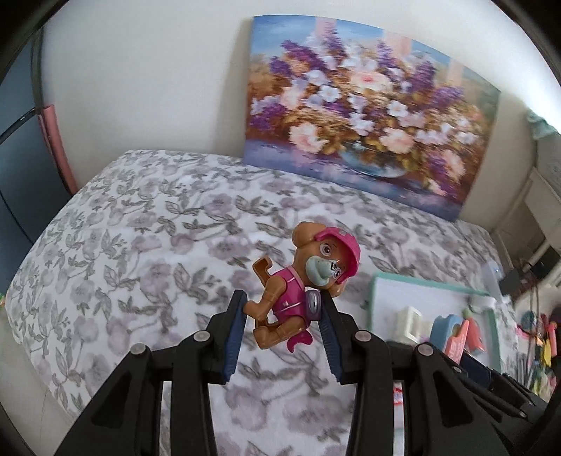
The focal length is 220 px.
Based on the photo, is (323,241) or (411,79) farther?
(411,79)

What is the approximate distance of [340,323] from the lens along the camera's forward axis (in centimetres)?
8.5

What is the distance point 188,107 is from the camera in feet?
1.677

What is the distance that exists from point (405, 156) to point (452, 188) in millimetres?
158

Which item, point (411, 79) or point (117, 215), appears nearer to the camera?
point (411, 79)

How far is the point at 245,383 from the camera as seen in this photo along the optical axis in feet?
0.717

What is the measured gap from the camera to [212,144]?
0.583 meters

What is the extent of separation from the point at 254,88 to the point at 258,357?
52.0 centimetres

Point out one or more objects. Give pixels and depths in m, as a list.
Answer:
- toy dog [309, 275]: 0.114 m
- flowered blanket [140, 245]: 0.340 m
- flower painting [368, 116]: 0.375 m

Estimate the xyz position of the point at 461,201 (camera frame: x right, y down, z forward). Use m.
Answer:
(0.470, -0.103, 0.401)

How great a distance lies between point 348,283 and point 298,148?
325 mm

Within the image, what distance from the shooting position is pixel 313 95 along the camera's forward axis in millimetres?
381

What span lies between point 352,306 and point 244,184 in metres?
0.340

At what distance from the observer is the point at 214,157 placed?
549mm

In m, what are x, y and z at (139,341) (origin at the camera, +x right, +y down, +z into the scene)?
(-0.198, 0.141, 0.232)

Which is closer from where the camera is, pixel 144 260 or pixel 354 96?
pixel 144 260

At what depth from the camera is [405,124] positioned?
14.02 inches

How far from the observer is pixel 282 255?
13.75 inches
